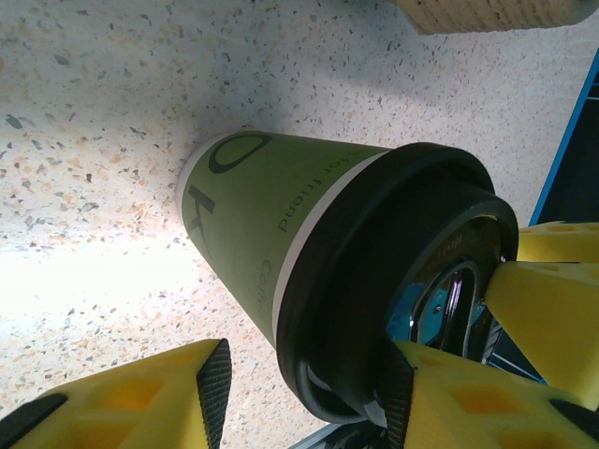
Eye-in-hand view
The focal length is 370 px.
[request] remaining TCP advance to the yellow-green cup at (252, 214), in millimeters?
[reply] 32
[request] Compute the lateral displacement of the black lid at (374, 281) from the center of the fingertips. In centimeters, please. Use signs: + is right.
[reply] 1.6
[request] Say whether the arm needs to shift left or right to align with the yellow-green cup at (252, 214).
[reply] left
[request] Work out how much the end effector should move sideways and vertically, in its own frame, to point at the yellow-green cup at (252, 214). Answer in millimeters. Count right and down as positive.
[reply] -16, -25
